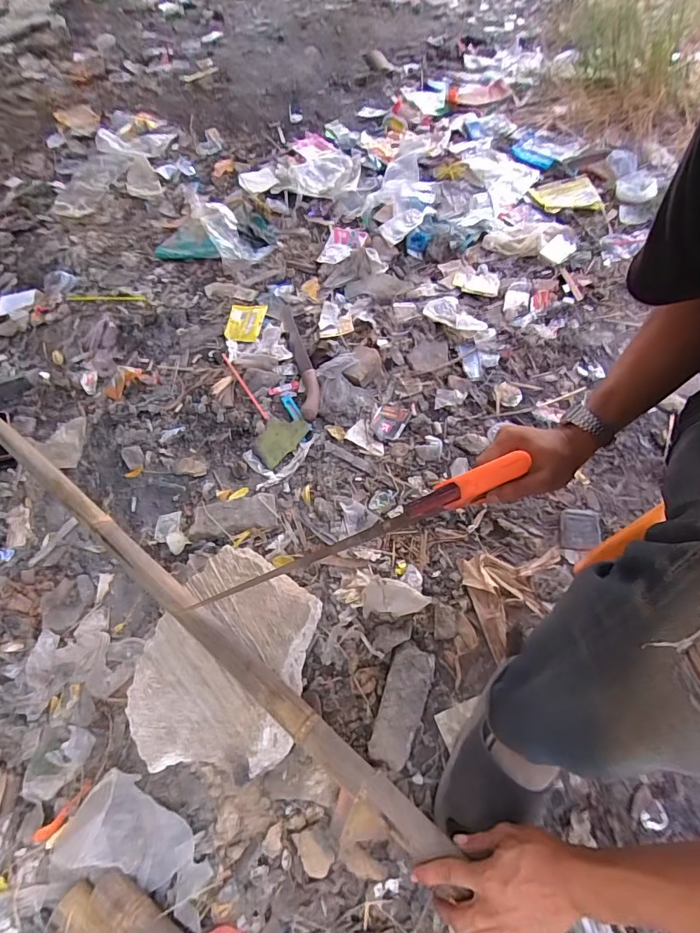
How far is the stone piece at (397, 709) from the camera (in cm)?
63.6
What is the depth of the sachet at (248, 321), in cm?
116.5
